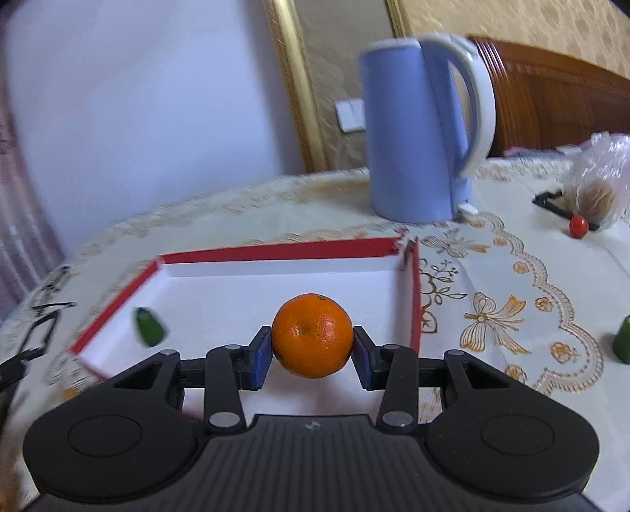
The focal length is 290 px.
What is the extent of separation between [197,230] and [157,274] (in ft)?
0.533

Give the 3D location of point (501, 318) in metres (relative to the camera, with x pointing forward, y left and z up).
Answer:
(0.196, -0.150, -0.044)

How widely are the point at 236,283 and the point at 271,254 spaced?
5.3 cm

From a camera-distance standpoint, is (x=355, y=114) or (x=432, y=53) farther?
(x=355, y=114)

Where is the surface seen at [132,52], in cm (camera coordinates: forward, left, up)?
(68.4, 62.7, 73.6)

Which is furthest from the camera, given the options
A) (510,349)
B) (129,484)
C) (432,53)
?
(432,53)

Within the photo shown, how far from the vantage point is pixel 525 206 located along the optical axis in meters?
0.332

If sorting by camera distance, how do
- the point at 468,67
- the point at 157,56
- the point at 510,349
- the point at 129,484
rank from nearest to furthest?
the point at 129,484 → the point at 510,349 → the point at 468,67 → the point at 157,56

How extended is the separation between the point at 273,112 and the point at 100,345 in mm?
838

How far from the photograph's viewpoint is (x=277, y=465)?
4.4cm

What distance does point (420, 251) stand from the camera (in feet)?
0.981

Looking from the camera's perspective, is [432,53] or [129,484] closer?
[129,484]

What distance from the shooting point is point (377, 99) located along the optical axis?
0.307 meters

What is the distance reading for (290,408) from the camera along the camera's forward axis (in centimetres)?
17.9

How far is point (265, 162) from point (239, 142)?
11.2 centimetres

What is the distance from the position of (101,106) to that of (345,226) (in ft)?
3.439

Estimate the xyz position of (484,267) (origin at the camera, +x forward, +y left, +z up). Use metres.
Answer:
(0.251, -0.168, -0.004)

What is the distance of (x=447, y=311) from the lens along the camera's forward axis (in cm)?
21.9

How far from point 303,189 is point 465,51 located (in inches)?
15.48

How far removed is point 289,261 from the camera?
30.5 cm

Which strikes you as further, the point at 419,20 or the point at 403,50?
the point at 419,20

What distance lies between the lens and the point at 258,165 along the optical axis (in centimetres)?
94.0

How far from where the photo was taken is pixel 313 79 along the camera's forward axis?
735 millimetres
